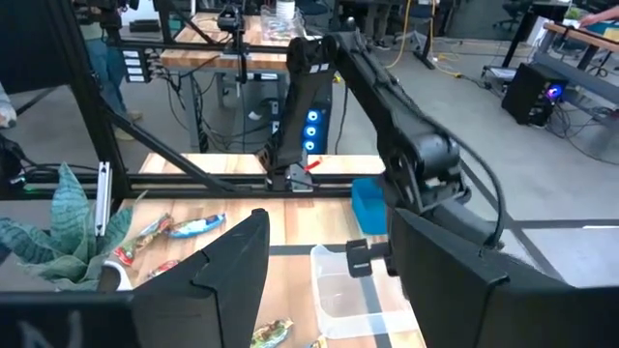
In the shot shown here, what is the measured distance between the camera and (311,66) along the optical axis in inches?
18.78

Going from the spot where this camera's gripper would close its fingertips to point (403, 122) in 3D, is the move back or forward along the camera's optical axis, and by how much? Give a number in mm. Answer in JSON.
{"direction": "forward", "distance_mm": 238}

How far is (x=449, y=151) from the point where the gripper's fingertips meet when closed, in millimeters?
272

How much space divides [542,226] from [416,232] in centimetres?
241.1

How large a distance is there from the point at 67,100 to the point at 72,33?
2955mm

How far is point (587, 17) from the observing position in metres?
2.913

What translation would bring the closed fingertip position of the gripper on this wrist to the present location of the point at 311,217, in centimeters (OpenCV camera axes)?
(-0.1, 8.8, 62.0)

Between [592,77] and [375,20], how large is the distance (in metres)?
2.560

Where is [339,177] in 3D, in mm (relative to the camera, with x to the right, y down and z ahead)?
(84, 15, 826)

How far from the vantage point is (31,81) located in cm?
264.3

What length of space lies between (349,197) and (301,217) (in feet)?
0.467

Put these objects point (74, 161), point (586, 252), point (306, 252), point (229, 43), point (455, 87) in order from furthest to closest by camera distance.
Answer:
point (455, 87), point (74, 161), point (586, 252), point (229, 43), point (306, 252)

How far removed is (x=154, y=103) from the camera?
2800 millimetres

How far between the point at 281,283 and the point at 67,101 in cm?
316.2

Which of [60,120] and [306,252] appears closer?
[306,252]

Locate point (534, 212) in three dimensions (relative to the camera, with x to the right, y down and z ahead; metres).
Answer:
(1.519, 0.272, 2.092)

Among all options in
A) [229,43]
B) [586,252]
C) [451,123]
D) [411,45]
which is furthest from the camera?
[411,45]

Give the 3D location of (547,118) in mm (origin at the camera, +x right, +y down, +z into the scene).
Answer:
(2387, -530, 3099)

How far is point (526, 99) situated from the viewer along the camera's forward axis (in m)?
3.075

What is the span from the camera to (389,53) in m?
4.718

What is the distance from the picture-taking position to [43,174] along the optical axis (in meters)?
0.733

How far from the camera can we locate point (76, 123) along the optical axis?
252.5 cm

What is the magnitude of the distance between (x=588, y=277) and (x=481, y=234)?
2.010 metres

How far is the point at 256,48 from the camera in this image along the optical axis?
1.631 m

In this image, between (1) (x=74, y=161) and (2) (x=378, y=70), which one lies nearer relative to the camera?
(2) (x=378, y=70)

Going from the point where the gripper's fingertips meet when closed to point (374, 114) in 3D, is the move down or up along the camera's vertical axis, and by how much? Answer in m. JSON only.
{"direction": "up", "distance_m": 0.087}
